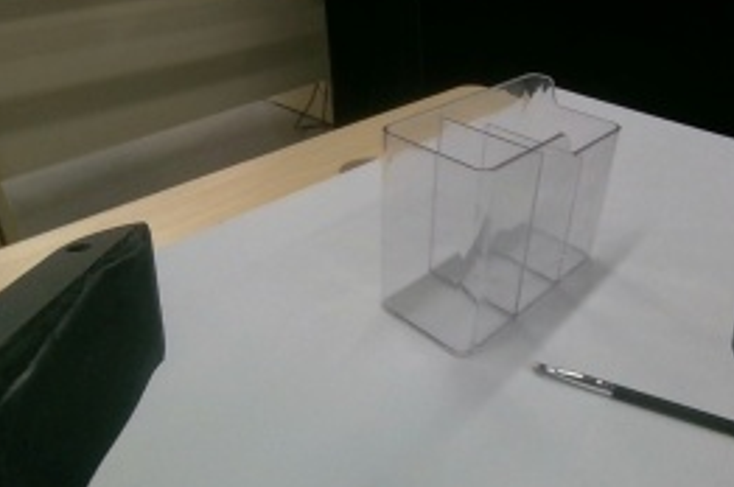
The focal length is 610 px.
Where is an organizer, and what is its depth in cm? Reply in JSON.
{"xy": [516, 247], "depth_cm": 27.6}
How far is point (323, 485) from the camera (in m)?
0.224
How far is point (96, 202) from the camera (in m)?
1.704
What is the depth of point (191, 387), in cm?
26.4
